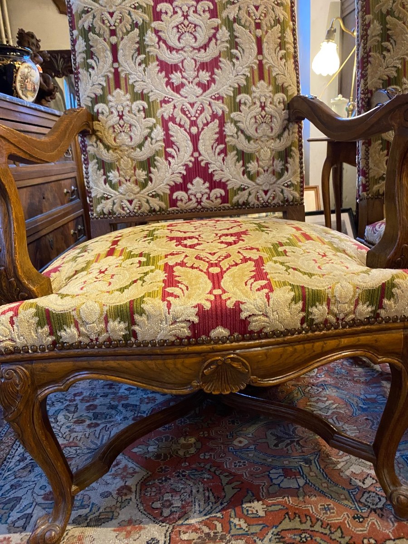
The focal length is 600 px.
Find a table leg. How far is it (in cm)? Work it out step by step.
Location: (326, 191)
Endpoints: (326, 157), (327, 226)
Span in the image = sqrt((327 - 326)^2 + (226 - 157)^2) = 69 px
True span ≈ 26.5 cm
Distance = focal length * true span / span in the image = 600 * 26.5 / 69 = 230.4 cm
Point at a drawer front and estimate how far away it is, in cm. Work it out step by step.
Location: (47, 195)
Endpoints: (21, 203), (77, 186)
Span in the image = sqrt((77 - 21)^2 + (203 - 186)^2) = 59 px
True span ≈ 18.8 cm
Distance = focal length * true span / span in the image = 600 * 18.8 / 59 = 191.2 cm
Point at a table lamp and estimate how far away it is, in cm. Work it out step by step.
Location: (333, 61)
Endpoints: (332, 20), (348, 117)
Span in the image = sqrt((348 - 332)^2 + (117 - 20)^2) = 98 px
True span ≈ 41.5 cm
Distance = focal length * true span / span in the image = 600 * 41.5 / 98 = 254.1 cm
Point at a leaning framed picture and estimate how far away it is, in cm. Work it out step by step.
Location: (345, 220)
Endpoints: (305, 215), (355, 225)
Span in the image = sqrt((355 - 305)^2 + (225 - 215)^2) = 51 px
True span ≈ 23.8 cm
Distance = focal length * true span / span in the image = 600 * 23.8 / 51 = 280.0 cm
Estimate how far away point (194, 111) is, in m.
1.47
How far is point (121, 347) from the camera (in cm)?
115.7
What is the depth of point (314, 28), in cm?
294.3
